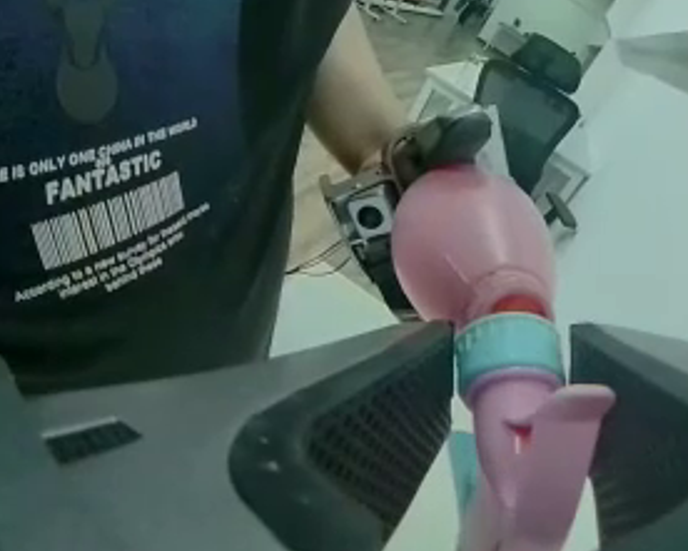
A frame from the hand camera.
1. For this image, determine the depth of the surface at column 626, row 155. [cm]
105 cm.
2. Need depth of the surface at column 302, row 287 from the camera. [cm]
58 cm.
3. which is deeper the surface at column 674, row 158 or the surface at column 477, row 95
The surface at column 477, row 95.
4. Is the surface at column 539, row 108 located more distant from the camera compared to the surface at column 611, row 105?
No.
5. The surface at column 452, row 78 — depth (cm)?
161 cm.
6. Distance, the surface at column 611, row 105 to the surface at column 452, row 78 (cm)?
99 cm.
